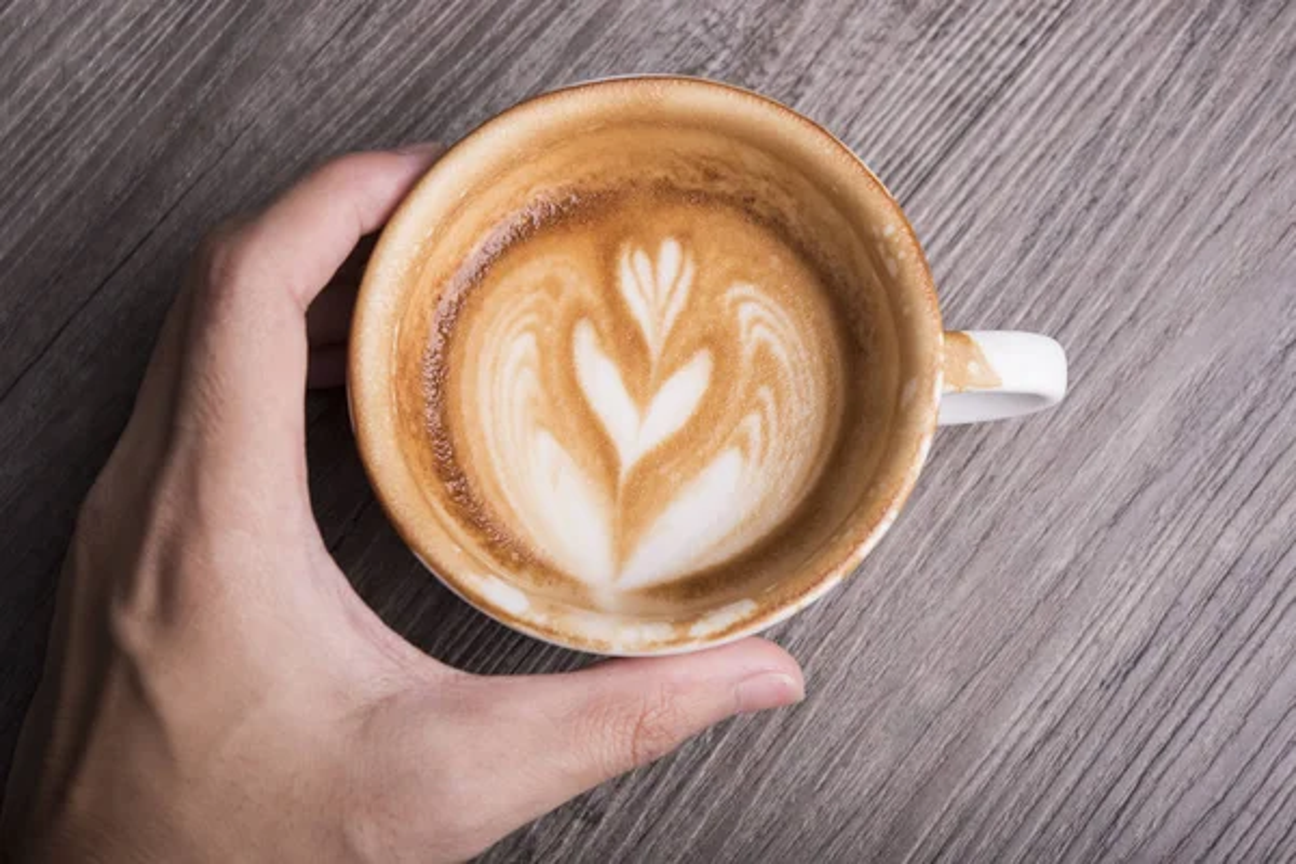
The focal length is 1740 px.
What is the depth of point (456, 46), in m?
0.315
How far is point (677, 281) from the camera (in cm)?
28.9
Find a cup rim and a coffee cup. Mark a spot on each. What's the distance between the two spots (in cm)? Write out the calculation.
Cup rim: at (396, 480), depth ≈ 26.9 cm
Coffee cup: at (659, 363), depth ≈ 28.7 cm
Gap across the image ≈ 4.5 cm
Depth gap = 28.7 - 26.9 = 1.8 cm
Straight-line distance = √(gap across the image² + depth gap²) = √(4.5² + 1.8²) = 4.8 cm
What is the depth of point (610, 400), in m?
0.286
